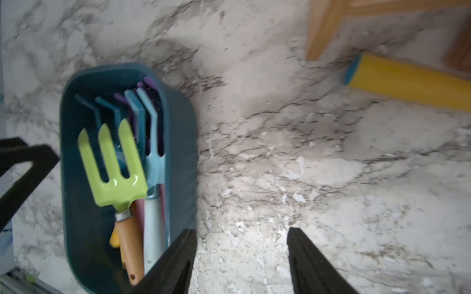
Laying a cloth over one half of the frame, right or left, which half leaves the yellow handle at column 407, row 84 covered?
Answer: right
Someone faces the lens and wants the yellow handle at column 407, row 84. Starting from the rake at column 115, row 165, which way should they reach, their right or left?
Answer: left
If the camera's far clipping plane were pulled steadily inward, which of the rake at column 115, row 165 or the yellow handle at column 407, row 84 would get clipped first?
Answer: the rake
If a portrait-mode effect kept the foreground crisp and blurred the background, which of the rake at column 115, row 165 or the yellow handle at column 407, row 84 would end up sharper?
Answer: the yellow handle
